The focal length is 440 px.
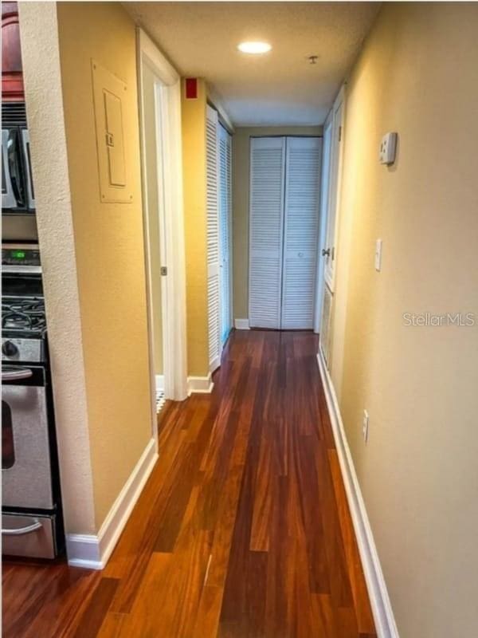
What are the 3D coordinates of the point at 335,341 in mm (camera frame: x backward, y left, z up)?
(-3070, -672, -158)

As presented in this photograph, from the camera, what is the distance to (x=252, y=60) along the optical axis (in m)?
2.43

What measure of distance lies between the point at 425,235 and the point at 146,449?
174cm

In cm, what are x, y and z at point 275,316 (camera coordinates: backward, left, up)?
(-506, -41, 3)

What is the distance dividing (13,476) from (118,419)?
0.44m

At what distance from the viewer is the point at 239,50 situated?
2.29 m

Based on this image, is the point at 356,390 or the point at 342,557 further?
the point at 356,390

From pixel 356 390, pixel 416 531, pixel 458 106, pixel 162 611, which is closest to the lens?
pixel 458 106

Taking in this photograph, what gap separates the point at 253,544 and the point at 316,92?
2.94m

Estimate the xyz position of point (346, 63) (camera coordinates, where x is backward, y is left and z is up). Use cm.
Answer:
(-250, -61, 144)

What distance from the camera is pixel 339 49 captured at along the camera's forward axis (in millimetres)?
2270

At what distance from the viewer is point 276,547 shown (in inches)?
72.6

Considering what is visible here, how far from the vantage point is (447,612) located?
97 cm

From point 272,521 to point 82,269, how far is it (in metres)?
1.37

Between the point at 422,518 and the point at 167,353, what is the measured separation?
2271 mm

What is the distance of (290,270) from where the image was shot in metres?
4.90

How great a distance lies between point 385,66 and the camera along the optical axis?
5.71 ft

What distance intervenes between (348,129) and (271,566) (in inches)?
95.9

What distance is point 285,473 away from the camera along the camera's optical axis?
236cm

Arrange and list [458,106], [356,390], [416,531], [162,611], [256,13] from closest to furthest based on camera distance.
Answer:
[458,106] < [416,531] < [162,611] < [256,13] < [356,390]

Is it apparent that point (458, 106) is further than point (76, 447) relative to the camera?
No

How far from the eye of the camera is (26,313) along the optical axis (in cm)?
166

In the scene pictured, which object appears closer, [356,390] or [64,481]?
[64,481]
